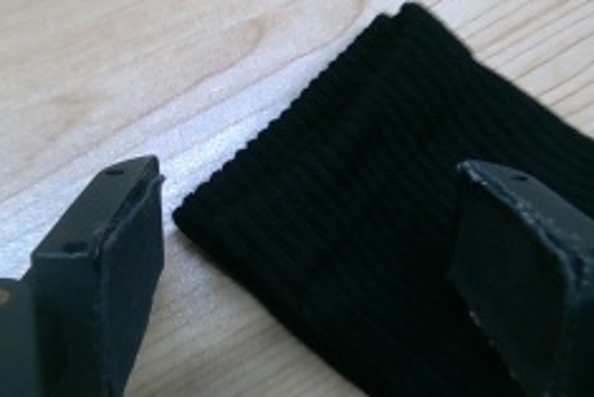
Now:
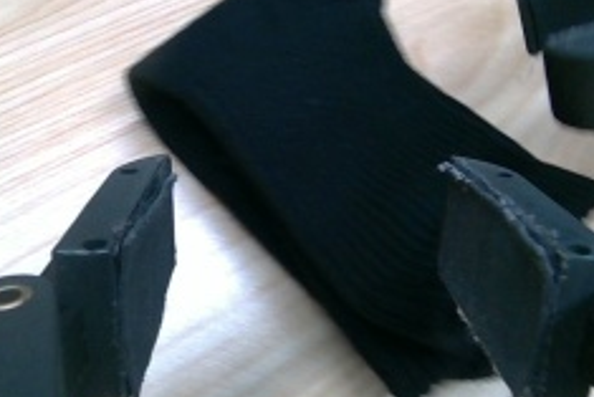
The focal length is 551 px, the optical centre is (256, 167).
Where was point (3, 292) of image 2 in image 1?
on the gripper
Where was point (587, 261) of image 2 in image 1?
on the gripper
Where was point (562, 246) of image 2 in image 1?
on the gripper
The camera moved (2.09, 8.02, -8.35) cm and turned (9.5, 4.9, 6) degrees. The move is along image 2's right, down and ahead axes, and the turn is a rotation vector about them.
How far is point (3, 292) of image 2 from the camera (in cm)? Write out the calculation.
In image 1: it moves with the camera, so can't triangulate
Depth by eye: about 6.8 cm
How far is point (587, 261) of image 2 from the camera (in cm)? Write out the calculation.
In image 1: it moves with the camera, so can't triangulate
Depth by eye: about 6.7 cm
